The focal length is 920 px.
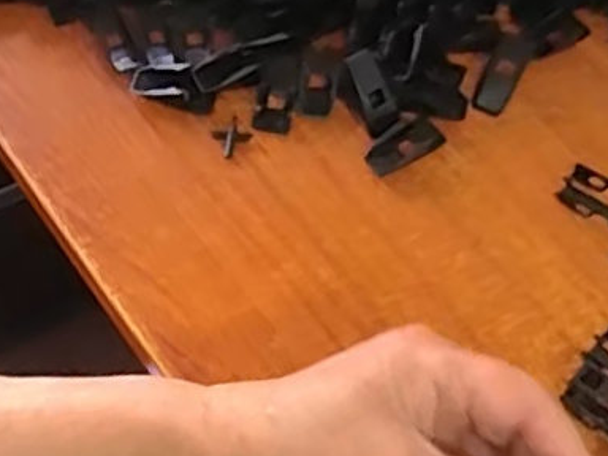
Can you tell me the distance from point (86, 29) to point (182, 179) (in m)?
0.10

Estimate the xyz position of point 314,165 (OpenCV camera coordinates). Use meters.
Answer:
(0.005, -0.030, 0.442)

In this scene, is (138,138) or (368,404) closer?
(368,404)

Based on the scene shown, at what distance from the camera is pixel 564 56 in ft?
1.60

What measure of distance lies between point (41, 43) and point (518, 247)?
10.11 inches

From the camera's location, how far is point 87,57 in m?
0.46

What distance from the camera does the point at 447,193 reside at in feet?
1.45

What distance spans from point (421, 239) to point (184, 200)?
112mm

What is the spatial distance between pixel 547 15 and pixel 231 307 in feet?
0.78

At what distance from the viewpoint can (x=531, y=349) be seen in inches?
16.26

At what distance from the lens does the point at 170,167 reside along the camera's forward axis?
435mm

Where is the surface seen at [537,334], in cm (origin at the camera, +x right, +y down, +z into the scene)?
(10.3, 4.7, 41.6)

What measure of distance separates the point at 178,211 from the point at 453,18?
0.593ft

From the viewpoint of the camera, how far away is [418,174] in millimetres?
445

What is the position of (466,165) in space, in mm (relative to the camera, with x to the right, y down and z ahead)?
(78, -31, 452)

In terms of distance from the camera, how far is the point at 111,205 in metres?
0.42

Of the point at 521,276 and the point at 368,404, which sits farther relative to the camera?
the point at 521,276

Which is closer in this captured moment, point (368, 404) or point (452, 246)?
point (368, 404)

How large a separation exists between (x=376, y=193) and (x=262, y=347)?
0.10 metres

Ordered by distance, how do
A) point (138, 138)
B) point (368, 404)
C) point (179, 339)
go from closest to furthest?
point (368, 404) → point (179, 339) → point (138, 138)

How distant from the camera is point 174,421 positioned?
0.32 metres

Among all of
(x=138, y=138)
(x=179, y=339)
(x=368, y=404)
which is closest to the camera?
(x=368, y=404)

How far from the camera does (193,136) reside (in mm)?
444
